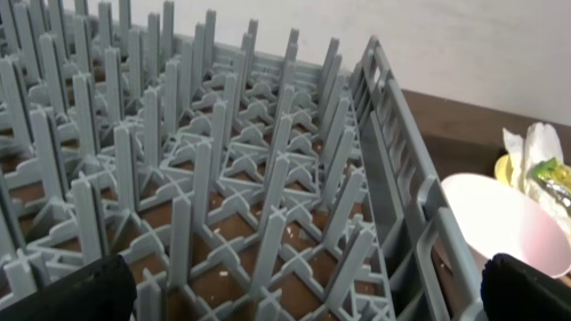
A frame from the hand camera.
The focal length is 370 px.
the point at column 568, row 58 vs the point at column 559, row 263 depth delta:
271 mm
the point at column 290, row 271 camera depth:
273 mm
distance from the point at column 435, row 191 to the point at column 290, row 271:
117 mm
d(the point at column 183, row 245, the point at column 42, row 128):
115 mm
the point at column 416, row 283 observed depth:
247 mm
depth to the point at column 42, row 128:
236 mm
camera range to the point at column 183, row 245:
223 mm
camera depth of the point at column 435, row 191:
249 mm
